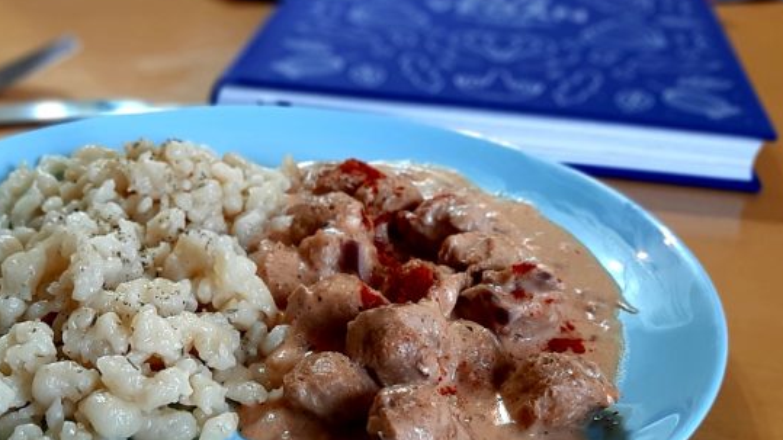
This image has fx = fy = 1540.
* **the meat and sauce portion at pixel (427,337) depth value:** 38.9 centimetres
